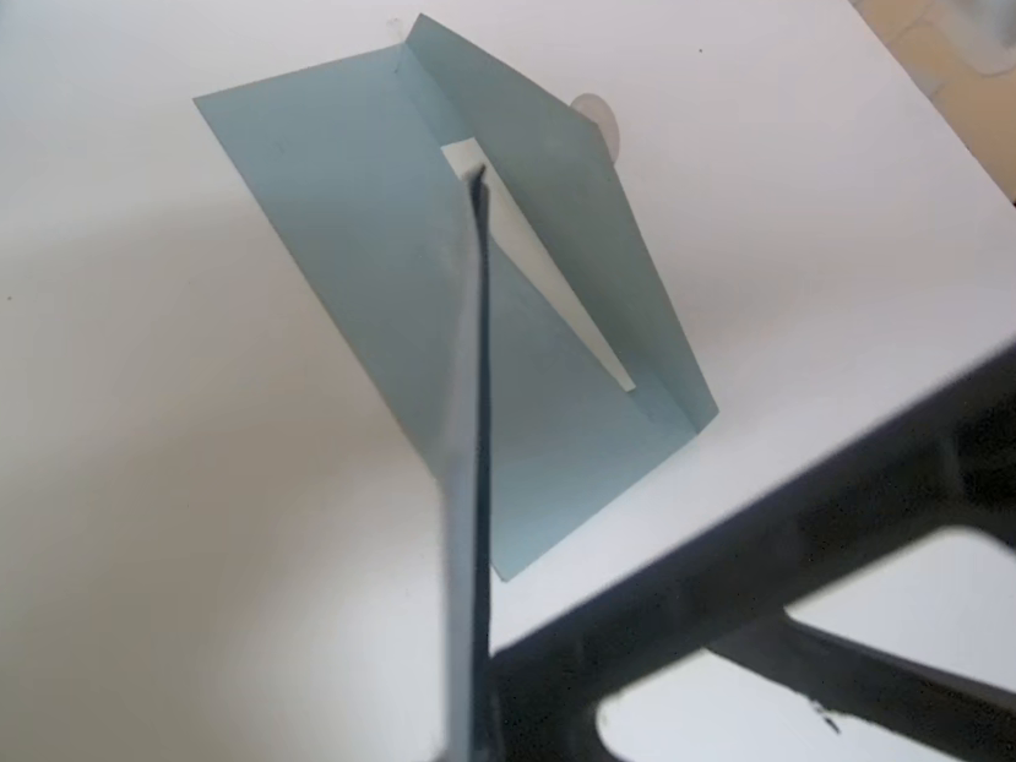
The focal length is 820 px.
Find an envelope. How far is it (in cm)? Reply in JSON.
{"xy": [354, 141], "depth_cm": 35.3}
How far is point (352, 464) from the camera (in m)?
0.281
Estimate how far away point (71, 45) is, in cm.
32.7
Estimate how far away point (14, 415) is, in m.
0.251
